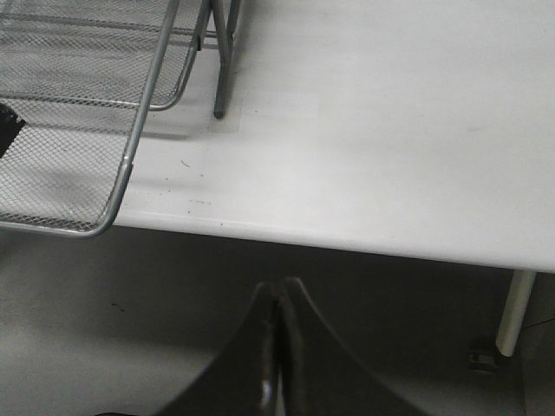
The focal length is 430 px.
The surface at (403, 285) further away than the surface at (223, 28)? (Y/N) Y
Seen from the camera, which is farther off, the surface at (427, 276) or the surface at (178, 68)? surface at (427, 276)
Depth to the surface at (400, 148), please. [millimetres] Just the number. 395
